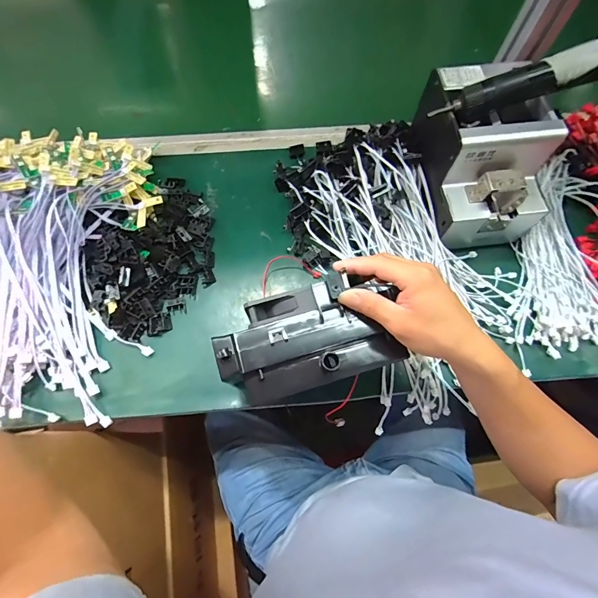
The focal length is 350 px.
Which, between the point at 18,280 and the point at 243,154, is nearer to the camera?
the point at 18,280

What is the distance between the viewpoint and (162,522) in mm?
573

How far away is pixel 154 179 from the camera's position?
537 millimetres

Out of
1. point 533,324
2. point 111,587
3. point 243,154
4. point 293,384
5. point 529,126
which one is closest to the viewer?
point 111,587

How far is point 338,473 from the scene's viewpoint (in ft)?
1.81

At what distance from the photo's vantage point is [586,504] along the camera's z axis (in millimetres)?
302

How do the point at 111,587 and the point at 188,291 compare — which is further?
the point at 188,291

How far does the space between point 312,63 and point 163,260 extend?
1325 mm

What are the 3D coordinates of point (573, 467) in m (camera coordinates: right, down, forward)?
(0.254, 0.156, 0.326)

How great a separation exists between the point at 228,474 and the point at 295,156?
534 mm

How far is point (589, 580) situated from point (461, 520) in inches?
4.46

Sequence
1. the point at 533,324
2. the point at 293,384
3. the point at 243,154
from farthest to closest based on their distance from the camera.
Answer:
the point at 243,154 > the point at 533,324 > the point at 293,384

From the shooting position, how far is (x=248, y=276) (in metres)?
0.49

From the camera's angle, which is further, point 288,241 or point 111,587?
point 288,241

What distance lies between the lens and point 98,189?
0.50 m

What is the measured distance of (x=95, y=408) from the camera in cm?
41.8

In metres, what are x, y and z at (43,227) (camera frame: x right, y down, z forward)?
(-0.333, -0.093, 0.460)

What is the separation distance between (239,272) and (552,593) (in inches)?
16.71

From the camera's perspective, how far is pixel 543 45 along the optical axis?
44.3 centimetres

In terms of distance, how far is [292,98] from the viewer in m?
1.61

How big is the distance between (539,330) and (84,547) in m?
0.51

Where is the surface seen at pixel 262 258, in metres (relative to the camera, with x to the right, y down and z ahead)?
(-0.052, -0.057, 0.502)

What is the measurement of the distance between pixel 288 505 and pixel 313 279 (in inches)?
13.99
